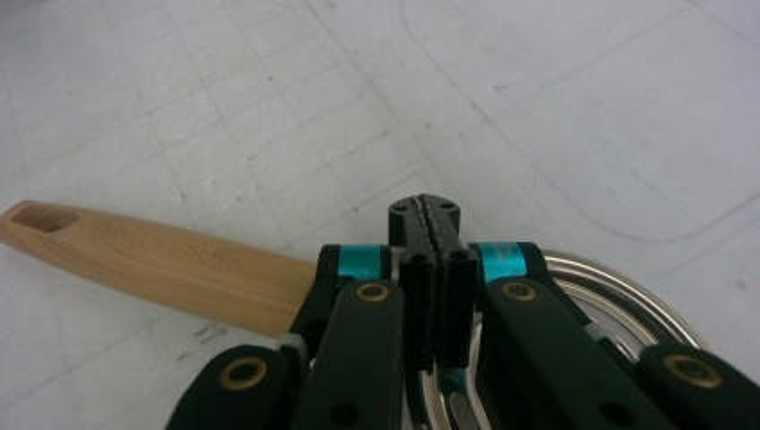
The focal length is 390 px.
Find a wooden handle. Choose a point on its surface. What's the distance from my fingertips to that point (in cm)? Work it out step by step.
Where the fingertips would meet: at (410, 237), depth ≈ 11.2 cm
Wooden handle: at (169, 260), depth ≈ 11.1 cm
Ahead = object depth − fingertip depth = 11.1 − 11.2 = -0.1 cm
Right of the fingertips ≈ -6.9 cm
Down from the fingertips ≈ 0.7 cm
Distance = √(ahead² + right² + down²) = √((-0.1)² + (-6.9)² + 0.7²) = 6.9 cm
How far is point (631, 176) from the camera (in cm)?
12.2
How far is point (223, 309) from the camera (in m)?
0.093
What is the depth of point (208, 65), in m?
0.157
